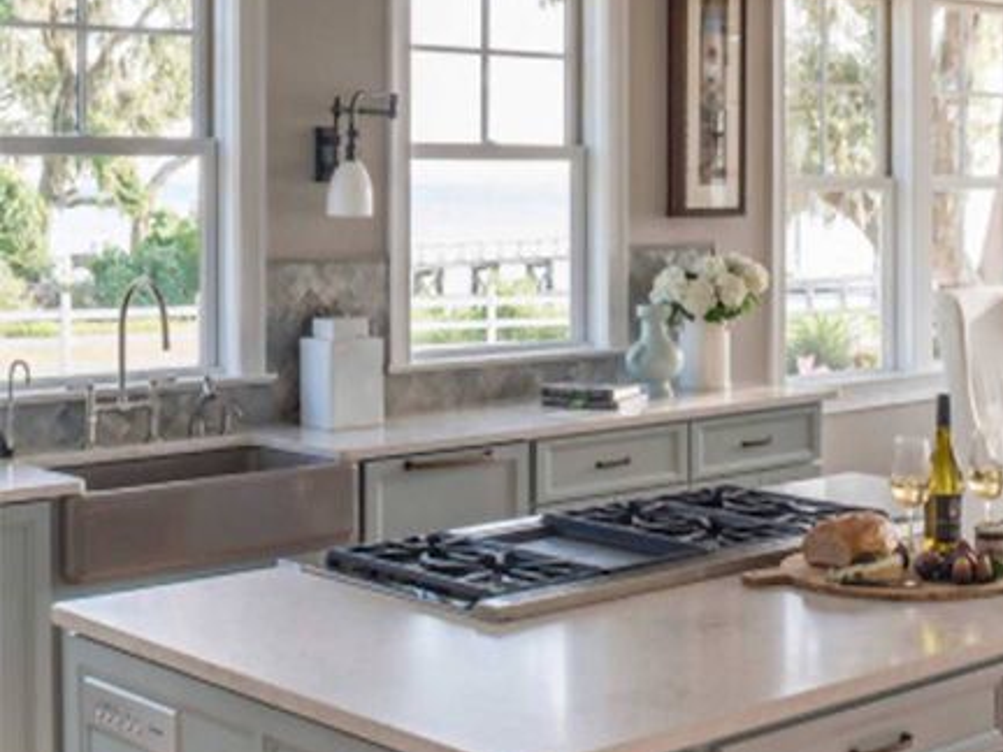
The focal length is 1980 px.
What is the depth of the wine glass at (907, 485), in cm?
346.9
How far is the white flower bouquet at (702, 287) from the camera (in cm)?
649.6
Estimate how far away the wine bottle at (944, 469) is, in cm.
339.5
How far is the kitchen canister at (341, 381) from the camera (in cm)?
563.3
